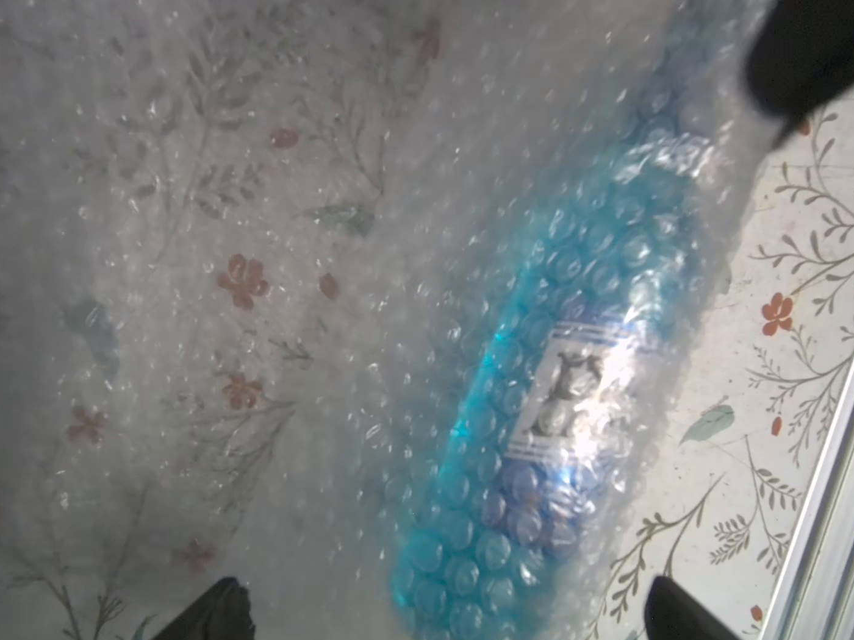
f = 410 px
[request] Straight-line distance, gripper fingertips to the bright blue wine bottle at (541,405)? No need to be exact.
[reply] Something like 5 centimeters.
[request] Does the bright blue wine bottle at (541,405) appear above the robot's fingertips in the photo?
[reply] Yes.
